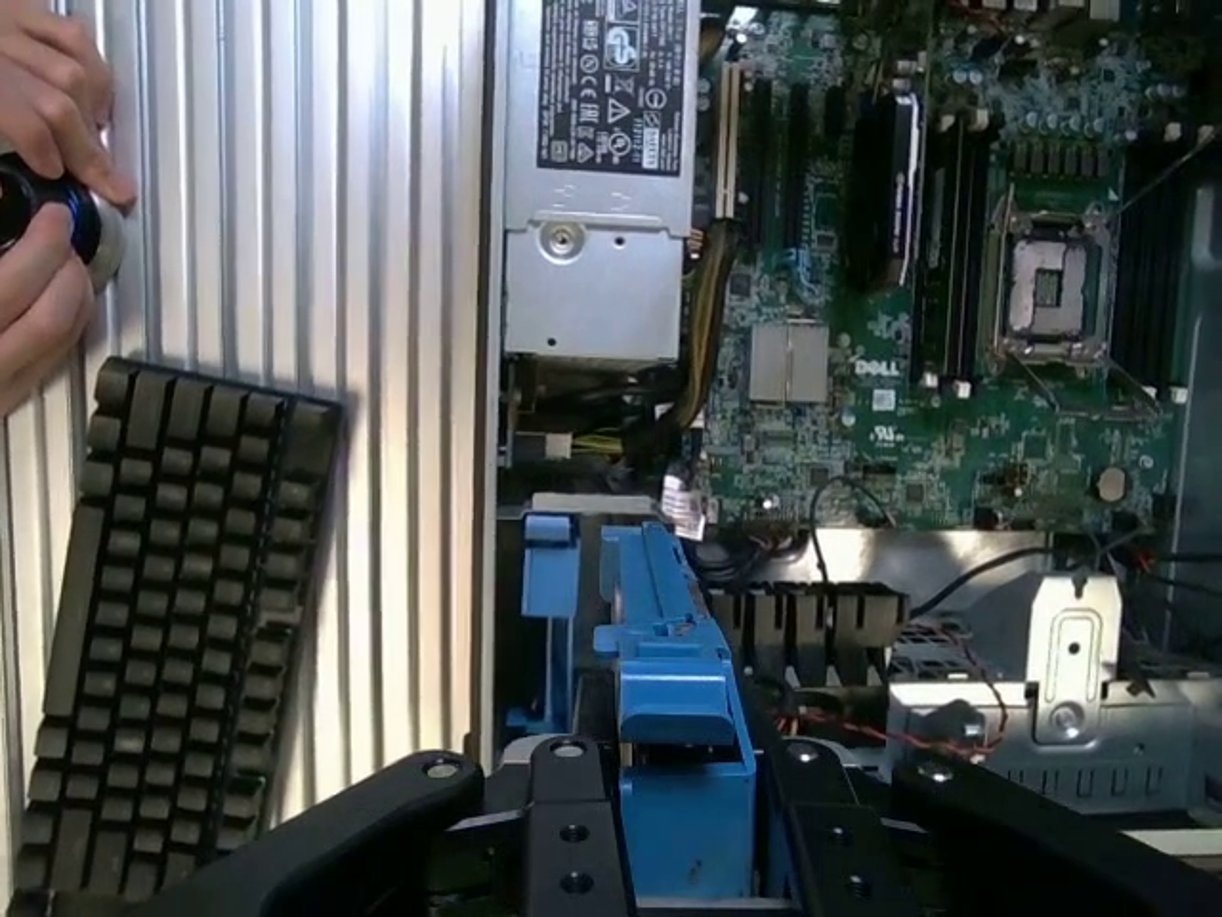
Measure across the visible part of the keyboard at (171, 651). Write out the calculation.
True size ≈ 12.3 cm
Edge pixels: (55, 631), (294, 672)
Apparent size = √((294 - 55)² + (672 - 631)²) = 242 px
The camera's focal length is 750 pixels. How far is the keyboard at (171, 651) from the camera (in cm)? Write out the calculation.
Distance from the camera = focal length · true size / apparent size = 750 · 12.3 / 242 = 38.1 cm
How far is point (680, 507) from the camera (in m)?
0.366
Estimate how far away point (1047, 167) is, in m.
0.423
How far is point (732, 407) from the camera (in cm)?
42.6
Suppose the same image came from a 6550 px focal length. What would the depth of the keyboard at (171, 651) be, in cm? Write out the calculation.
Distance from the camera = focal length · true size / apparent size = 6550 · 12.3 / 242 = 332.9 cm
